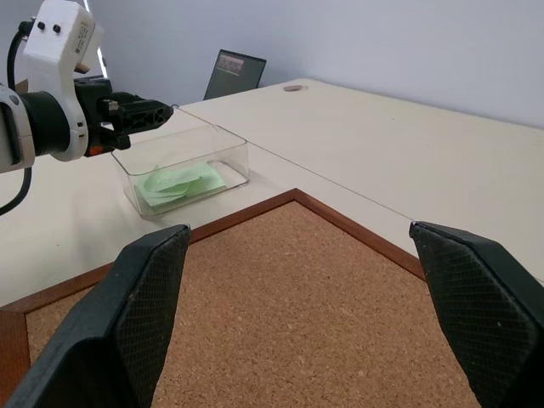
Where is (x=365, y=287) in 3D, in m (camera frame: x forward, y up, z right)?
(0.250, -0.062, 0.074)

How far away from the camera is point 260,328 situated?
8.75 inches

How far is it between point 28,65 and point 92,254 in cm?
16.4

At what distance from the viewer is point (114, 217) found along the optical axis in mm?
367

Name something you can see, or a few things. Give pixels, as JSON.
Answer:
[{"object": "shallow clear plastic box", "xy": [229, 149]}]

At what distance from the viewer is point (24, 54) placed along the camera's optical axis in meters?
0.243

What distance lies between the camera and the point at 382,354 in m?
0.203

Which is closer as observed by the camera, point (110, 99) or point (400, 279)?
point (400, 279)

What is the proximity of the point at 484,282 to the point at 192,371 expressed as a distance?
178 millimetres

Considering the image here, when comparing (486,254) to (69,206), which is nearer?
(486,254)

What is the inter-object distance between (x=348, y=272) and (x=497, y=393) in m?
0.203

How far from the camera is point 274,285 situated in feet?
0.840

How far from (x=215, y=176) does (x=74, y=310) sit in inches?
14.36

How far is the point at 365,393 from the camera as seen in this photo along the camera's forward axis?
0.183 m

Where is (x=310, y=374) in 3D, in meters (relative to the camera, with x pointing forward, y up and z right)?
(0.194, -0.099, 0.025)

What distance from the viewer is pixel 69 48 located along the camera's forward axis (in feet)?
0.782

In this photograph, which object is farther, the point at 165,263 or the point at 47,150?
the point at 47,150

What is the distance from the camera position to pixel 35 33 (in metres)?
0.239
